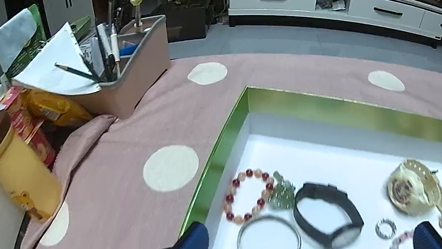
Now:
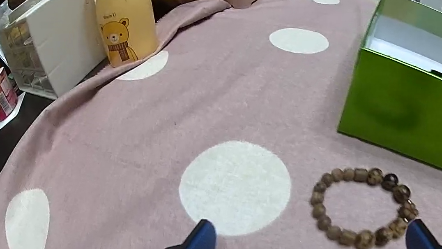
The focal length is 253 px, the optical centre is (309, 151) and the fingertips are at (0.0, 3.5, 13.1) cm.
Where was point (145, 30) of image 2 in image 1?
[45, 189]
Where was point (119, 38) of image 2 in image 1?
[28, 206]
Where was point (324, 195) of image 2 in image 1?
out of view
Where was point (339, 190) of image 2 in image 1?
out of view
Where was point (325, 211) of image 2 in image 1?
out of view
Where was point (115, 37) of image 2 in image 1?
[24, 206]
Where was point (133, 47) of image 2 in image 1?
[41, 208]
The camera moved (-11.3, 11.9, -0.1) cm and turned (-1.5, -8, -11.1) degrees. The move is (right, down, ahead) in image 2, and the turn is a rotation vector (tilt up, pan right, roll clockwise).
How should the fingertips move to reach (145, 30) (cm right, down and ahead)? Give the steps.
Same point in image 1: (45, 189)
Lens distortion: too large to triangulate
Depth ~ 21.7 cm
Right of the camera ~ -18.6 cm
Down from the camera ~ -13.6 cm
From the fingertips = (right, down, depth) - fingertips = (-18.6, -13.6, 21.7) - (0.0, 3.5, 13.1) = (-18.6, -17.1, 8.6) cm
Between the fingers? no
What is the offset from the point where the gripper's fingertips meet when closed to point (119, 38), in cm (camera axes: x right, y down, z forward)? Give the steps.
Same point in image 1: (28, 206)
Lens distortion: too large to triangulate
Depth ~ 19.4 cm
Right of the camera ~ -20.4 cm
Down from the camera ~ -12.1 cm
From the fingertips = (right, down, depth) - fingertips = (-20.4, -12.1, 19.4) - (0.0, 3.5, 13.1) = (-20.4, -15.6, 6.3) cm
Between the fingers? no
